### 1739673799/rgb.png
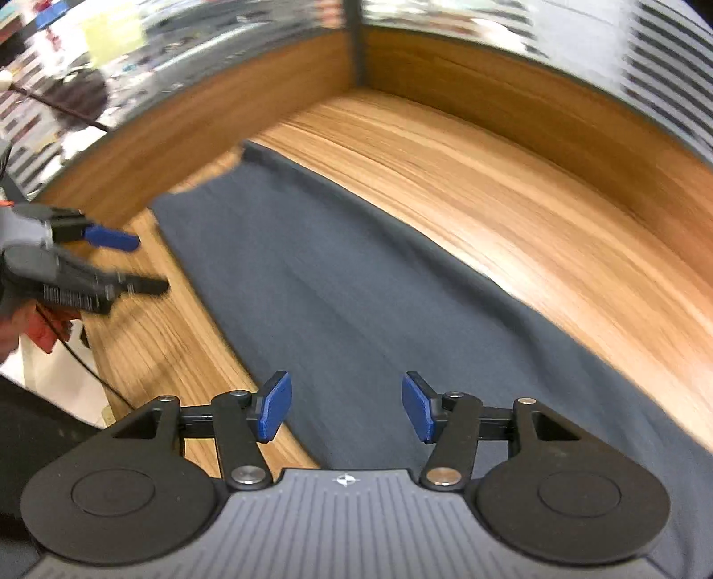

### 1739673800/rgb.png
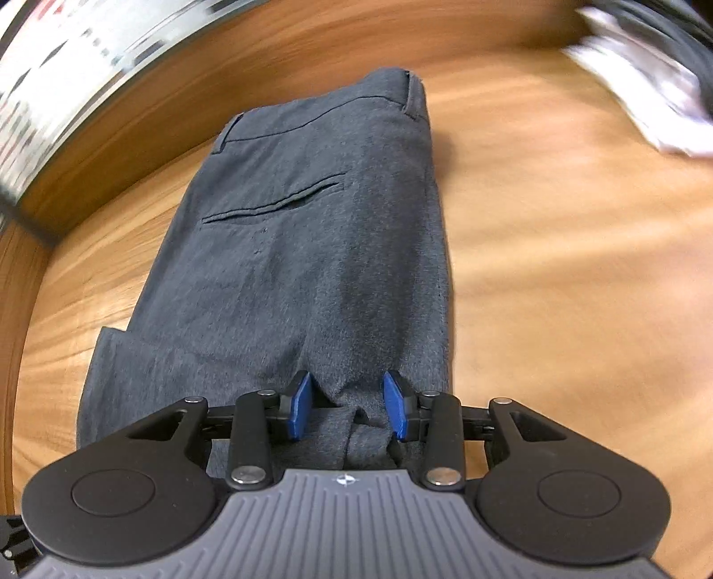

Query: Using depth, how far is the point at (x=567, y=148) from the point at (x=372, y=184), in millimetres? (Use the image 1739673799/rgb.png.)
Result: 253
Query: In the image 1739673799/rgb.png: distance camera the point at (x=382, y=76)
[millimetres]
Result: 452
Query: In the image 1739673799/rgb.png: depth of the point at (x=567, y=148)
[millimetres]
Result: 317
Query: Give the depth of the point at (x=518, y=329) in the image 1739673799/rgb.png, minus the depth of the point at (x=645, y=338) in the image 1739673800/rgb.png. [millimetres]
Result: 91
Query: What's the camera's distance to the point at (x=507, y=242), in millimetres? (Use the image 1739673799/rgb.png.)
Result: 272
